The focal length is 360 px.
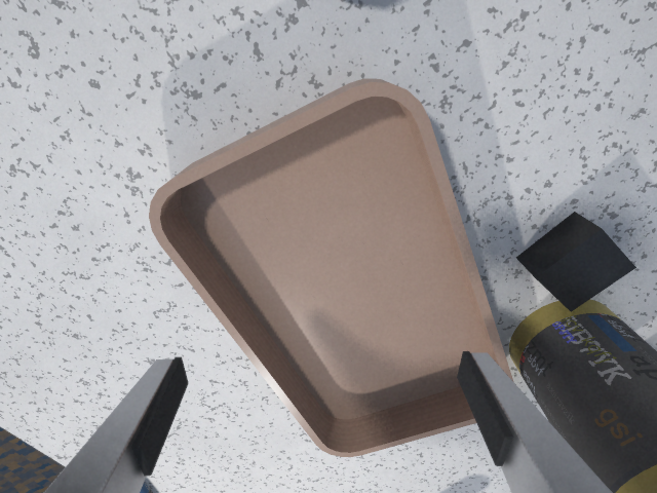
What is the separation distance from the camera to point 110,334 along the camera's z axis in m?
0.236

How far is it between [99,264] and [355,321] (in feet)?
0.520

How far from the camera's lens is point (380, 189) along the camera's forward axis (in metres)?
0.186

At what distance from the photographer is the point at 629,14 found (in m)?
0.153

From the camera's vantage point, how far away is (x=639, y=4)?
0.151 metres

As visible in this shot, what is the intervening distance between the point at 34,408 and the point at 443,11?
37.1cm

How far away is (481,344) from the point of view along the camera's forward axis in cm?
23.6

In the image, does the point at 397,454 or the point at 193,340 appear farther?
the point at 397,454

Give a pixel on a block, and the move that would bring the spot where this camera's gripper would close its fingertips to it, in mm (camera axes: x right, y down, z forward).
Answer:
(575,261), offset (129, -34, 59)

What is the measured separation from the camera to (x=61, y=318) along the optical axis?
0.754 ft

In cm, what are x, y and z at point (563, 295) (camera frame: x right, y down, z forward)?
(12.8, 2.7, 19.4)

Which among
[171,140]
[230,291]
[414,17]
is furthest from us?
[230,291]

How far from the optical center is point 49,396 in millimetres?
264

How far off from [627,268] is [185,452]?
1.103 feet

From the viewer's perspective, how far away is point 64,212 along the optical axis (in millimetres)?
195

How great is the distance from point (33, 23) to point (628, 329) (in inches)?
13.08

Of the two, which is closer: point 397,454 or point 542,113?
point 542,113

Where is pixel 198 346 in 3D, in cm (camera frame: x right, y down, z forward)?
(-8.8, 6.8, 24.1)

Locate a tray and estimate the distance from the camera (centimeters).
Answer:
[339,266], 20.8 centimeters
